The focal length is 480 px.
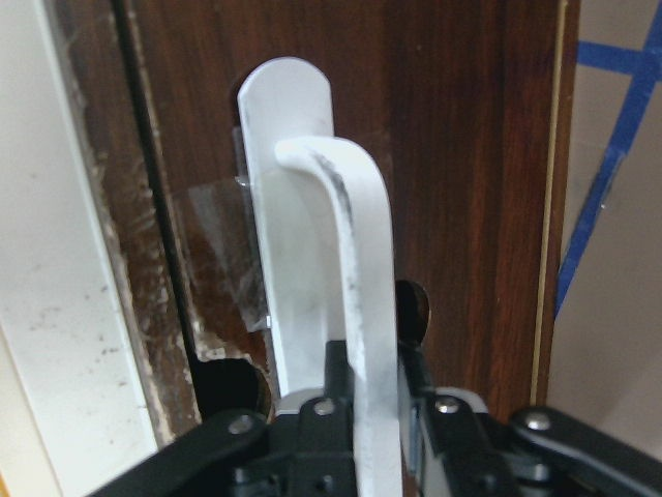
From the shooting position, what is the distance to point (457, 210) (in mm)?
196

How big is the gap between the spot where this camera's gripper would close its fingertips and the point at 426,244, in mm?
55

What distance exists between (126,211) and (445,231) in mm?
121

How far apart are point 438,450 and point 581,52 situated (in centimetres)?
19.4

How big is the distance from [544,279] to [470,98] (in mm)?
110

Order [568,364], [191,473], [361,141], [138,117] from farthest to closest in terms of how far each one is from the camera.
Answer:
[568,364] > [361,141] > [138,117] > [191,473]

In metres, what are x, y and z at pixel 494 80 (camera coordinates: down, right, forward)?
(-0.066, 0.061, 0.191)

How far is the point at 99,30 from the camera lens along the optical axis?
0.353ft

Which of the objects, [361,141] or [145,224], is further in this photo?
[361,141]

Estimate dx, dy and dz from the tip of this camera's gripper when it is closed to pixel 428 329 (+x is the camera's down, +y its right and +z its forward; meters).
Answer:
(-0.004, 0.026, 0.044)

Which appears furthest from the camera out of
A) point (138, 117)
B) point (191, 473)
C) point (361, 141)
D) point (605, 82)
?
point (605, 82)

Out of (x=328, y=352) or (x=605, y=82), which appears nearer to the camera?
(x=328, y=352)

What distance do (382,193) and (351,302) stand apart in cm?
3.0

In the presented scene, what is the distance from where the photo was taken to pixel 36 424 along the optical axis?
127mm

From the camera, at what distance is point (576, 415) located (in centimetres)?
26.8

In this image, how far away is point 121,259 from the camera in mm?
122

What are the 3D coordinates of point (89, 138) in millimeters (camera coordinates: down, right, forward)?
(-25, -58, 112)

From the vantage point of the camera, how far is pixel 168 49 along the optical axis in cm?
11.7

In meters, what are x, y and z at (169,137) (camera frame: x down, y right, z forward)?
(-0.028, -0.043, 0.122)

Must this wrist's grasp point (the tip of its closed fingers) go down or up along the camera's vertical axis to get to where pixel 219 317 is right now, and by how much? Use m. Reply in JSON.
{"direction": "up", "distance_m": 0.018}

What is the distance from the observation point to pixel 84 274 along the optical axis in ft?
0.41

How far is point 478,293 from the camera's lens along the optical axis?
21.8 cm

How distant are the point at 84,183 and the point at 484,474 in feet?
0.35

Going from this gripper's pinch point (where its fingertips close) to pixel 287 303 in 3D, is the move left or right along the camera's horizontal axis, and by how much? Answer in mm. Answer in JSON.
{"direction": "left", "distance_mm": 27}

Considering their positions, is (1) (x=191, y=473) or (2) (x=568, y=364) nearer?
(1) (x=191, y=473)

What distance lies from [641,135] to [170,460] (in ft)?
0.70

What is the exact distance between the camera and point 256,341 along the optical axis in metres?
0.15
